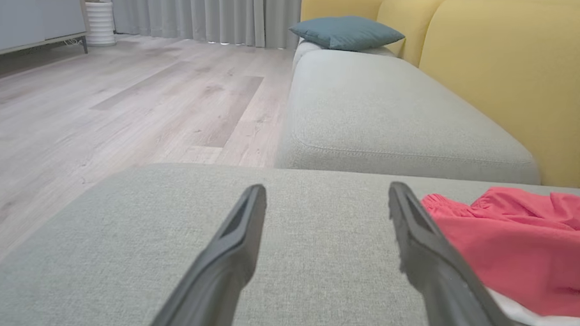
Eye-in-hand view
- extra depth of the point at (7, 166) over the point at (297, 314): 0.88 meters
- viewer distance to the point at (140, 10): 3.53 meters
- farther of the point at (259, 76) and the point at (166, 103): the point at (259, 76)
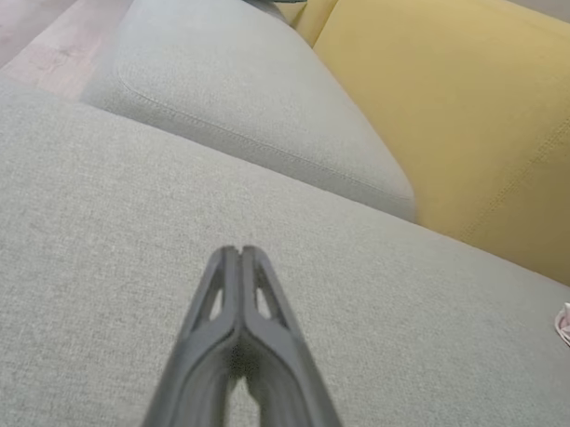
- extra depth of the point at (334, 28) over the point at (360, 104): 0.36 meters
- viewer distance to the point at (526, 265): 0.80 meters
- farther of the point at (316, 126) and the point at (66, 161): the point at (316, 126)
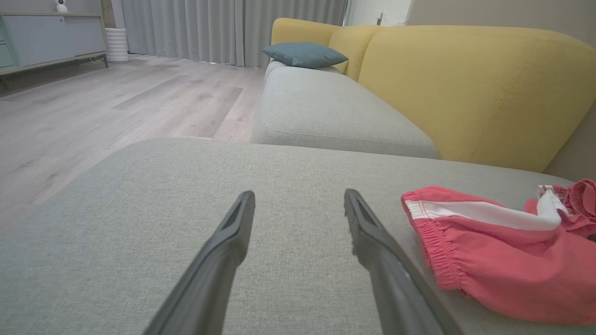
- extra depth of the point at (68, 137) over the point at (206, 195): 0.78 meters
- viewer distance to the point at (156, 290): 0.18 meters
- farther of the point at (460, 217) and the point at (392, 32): the point at (392, 32)
